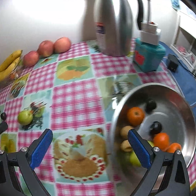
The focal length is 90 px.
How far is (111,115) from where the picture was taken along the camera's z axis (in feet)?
0.62

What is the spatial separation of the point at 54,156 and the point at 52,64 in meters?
0.30

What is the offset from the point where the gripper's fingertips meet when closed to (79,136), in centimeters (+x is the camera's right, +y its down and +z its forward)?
(-2.5, 3.3, 4.5)

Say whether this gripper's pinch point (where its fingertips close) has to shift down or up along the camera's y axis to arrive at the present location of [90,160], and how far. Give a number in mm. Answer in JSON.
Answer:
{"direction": "down", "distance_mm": 74}

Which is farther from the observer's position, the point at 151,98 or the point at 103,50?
the point at 103,50

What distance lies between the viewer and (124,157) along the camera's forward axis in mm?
139

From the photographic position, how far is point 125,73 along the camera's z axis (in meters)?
0.25

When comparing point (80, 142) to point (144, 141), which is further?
point (80, 142)

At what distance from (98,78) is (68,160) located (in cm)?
20.8

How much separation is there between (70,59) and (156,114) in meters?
0.32

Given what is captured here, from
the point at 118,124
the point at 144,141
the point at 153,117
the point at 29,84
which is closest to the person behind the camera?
the point at 144,141

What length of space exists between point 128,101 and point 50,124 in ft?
0.58

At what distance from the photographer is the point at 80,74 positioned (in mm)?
254

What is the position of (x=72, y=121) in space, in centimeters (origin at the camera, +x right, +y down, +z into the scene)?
(-5.5, 5.1, 18.8)

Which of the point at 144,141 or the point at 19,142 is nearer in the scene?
the point at 144,141

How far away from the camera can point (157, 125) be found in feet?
0.49

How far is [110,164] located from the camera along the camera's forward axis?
0.14m

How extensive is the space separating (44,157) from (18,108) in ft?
0.60

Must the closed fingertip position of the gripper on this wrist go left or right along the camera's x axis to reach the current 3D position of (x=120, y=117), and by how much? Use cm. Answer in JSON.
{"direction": "right", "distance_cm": 5.0}

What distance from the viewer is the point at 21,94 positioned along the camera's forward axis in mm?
241

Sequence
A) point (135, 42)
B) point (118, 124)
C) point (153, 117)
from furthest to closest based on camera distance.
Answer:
point (135, 42)
point (153, 117)
point (118, 124)

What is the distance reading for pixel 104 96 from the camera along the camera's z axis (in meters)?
0.21

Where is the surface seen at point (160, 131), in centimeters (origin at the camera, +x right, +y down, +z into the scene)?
(12.7, 6.4, 14.6)

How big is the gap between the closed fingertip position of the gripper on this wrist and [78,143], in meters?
0.07

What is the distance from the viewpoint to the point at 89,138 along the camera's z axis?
0.554 feet

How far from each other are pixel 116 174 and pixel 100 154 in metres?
0.05

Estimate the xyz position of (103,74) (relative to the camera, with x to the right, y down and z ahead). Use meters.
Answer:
(0.017, -0.064, 0.247)
